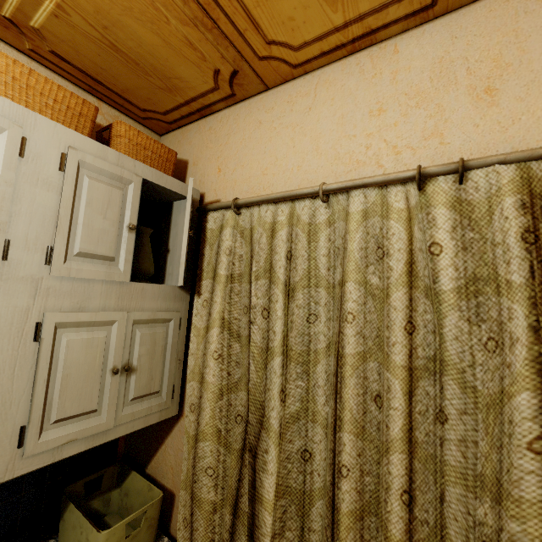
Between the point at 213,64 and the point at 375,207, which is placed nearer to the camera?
the point at 375,207

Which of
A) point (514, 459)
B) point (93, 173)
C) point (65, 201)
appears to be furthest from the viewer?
point (93, 173)

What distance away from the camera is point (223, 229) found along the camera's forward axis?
1.19 m

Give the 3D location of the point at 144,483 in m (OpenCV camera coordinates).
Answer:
(-0.60, 1.01, 1.29)

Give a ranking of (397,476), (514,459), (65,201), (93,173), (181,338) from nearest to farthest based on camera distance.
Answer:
1. (514,459)
2. (397,476)
3. (65,201)
4. (93,173)
5. (181,338)

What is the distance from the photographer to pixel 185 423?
1.19 metres

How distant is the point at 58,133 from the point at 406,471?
1.46m

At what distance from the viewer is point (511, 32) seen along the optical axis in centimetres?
79

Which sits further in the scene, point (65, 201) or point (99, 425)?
point (99, 425)

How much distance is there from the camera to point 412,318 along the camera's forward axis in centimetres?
75

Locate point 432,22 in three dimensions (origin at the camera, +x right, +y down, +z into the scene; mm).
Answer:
(547, -842, 918)

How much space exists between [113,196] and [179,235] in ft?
1.24

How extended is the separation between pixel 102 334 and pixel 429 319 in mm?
1105

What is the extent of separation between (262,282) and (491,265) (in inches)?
26.3

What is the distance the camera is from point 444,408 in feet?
2.40

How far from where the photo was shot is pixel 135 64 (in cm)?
120

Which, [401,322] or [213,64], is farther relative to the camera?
[213,64]

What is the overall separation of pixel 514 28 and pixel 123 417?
6.09ft

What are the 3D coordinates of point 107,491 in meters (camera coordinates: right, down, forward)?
(-0.81, 1.09, 1.34)

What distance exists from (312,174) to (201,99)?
761 millimetres

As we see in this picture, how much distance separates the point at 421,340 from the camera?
75 cm

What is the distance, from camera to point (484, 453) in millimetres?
615

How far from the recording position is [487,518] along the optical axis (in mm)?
597
